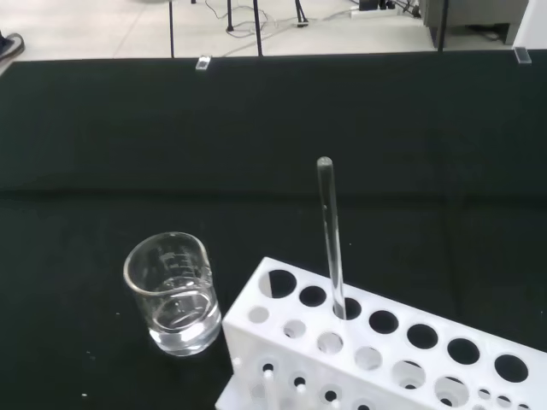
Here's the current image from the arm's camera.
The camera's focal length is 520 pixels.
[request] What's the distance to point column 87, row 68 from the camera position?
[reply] approx. 87.4 centimeters
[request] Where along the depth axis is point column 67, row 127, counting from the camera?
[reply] approx. 75.3 centimeters
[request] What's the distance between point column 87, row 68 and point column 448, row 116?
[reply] approx. 58.0 centimeters
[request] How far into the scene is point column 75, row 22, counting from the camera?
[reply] approx. 280.2 centimeters
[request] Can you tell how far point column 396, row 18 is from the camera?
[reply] approx. 259.9 centimeters
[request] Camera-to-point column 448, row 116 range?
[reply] approx. 70.1 centimeters
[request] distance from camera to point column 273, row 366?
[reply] approx. 46.0 centimeters
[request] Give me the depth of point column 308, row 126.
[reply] approx. 71.0 centimeters
